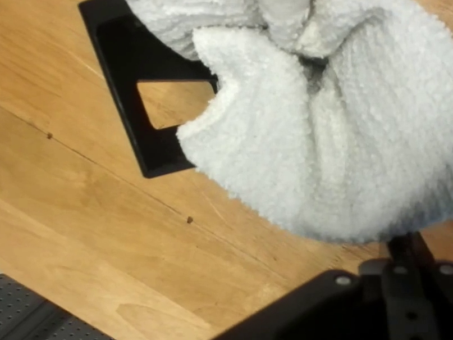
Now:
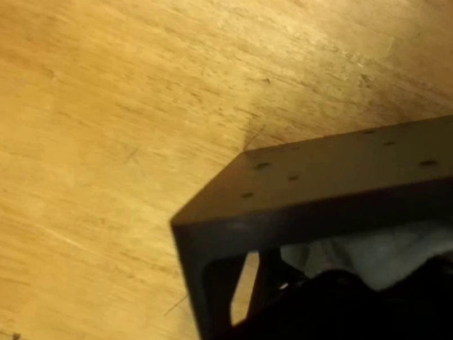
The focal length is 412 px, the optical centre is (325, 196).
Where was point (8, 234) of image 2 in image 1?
[50, 56]
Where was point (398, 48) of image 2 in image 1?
out of view
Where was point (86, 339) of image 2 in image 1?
[94, 146]
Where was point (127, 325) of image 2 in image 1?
[122, 140]
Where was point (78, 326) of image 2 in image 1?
[90, 135]
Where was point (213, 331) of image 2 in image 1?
on the gripper
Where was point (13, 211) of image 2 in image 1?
[55, 39]
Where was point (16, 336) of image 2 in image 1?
[49, 135]
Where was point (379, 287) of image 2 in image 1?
on the gripper
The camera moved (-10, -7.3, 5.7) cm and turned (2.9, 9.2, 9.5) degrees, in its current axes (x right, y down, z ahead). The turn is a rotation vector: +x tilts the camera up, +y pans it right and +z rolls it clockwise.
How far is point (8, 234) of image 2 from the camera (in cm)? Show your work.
Same point in image 1: (50, 56)
Lens distortion: small
With the camera's turn undone = (50, 56) rotated by (-2.9, -9.2, -9.5) degrees = (-74, 120)
Parallax in y = 120 - 234 = -114 px
Pixels from centre = 120 - 196 = -76 px
Depth = (focal length × move down - pixels from centre × move ahead) / parallax = (412 × (-7.3) - (-76) × 5.7) / (-114) = (-3007.6 - (-433.2)) / (-114) = -2574.4 / (-114) = 22.6 cm
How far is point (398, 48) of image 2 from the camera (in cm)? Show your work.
Same point in image 1: out of view, so can't triangulate
Depth by eye ≈ 21.7 cm
